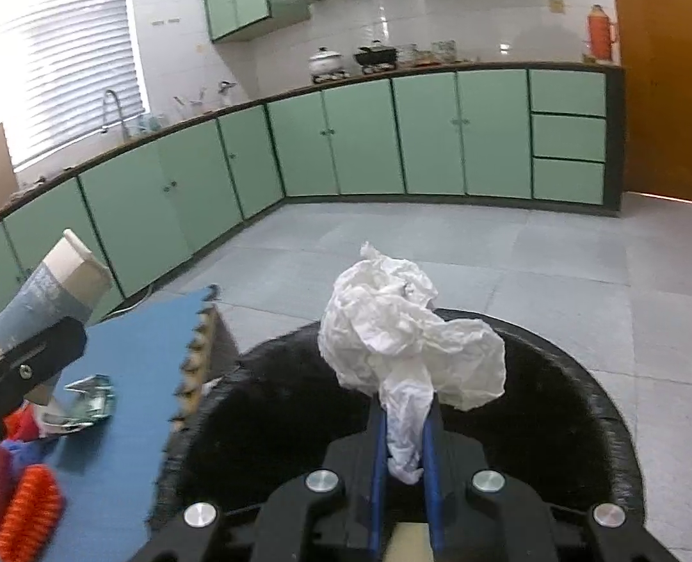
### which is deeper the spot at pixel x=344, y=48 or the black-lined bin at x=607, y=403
spot at pixel x=344, y=48

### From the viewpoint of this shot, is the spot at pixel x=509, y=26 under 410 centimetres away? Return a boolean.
true

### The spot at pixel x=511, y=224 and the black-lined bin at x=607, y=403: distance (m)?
1.631

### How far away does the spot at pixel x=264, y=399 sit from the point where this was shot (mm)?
323

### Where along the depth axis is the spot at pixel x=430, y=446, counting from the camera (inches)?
3.5

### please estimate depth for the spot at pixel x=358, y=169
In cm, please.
223.9

